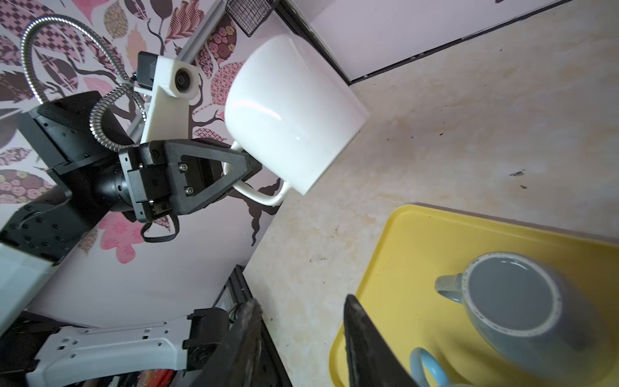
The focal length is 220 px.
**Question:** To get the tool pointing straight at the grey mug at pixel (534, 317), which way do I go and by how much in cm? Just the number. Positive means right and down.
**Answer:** +14.8, +4.4

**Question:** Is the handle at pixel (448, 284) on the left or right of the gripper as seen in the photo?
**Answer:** right

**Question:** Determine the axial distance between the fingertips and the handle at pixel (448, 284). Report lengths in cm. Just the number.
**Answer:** 8.3

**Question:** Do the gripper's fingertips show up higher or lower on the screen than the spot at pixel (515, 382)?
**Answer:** higher

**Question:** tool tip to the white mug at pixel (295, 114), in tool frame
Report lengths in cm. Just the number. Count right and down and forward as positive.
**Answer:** -0.6, -6.3, +8.8

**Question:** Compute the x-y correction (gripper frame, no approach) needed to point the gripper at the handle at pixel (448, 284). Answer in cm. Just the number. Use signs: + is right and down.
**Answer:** +13.8, +8.1

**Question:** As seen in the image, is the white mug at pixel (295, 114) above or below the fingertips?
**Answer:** above

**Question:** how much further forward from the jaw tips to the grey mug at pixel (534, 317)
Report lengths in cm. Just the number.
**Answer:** 2.7

